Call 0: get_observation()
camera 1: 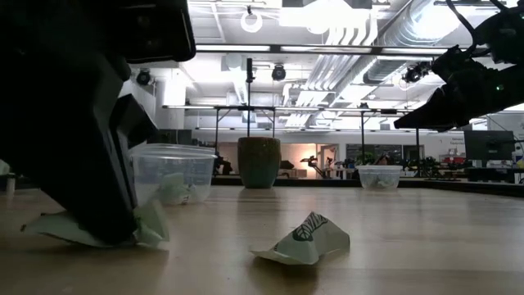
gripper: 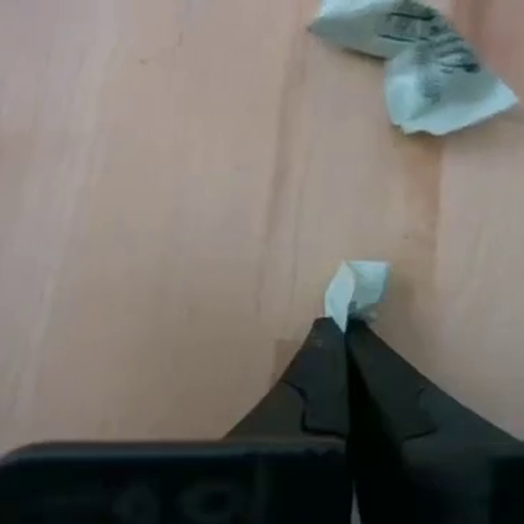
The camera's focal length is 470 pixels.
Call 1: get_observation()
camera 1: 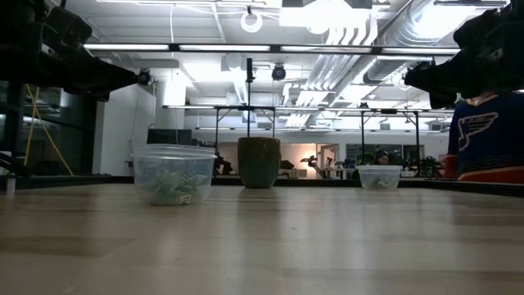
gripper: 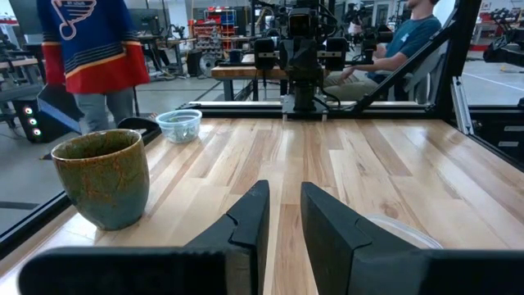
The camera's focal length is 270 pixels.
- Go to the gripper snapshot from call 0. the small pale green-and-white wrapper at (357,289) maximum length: 1.5 cm
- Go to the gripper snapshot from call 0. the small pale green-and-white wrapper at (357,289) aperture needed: 1.1 cm
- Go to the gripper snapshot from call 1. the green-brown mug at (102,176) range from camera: 29.6 cm
